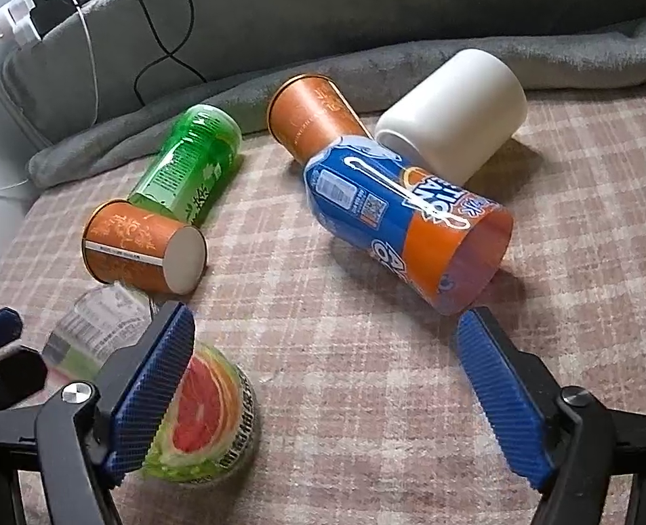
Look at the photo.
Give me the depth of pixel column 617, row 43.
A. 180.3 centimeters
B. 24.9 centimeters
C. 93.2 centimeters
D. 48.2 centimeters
B.
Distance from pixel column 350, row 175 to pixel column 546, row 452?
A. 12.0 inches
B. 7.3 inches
B.
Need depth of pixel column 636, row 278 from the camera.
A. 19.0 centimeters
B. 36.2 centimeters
A.
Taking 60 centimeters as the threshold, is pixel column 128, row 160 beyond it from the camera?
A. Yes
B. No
B.
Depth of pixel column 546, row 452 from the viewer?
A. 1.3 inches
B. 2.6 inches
B.
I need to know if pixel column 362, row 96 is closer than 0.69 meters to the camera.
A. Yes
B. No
A.
